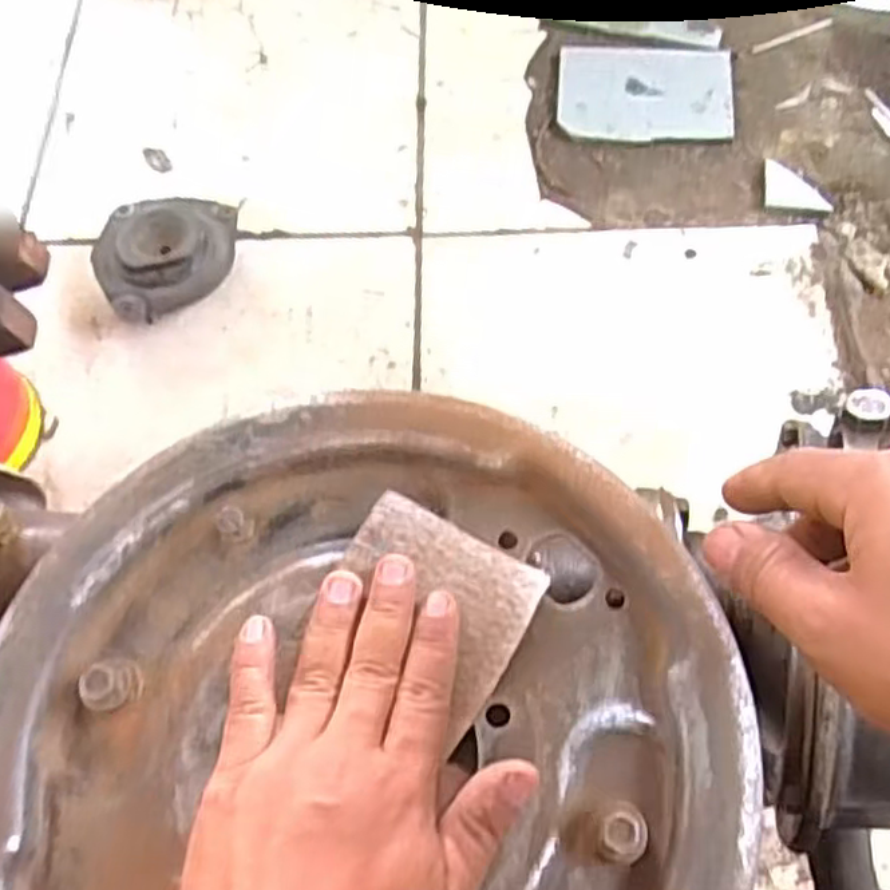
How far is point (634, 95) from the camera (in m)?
0.977
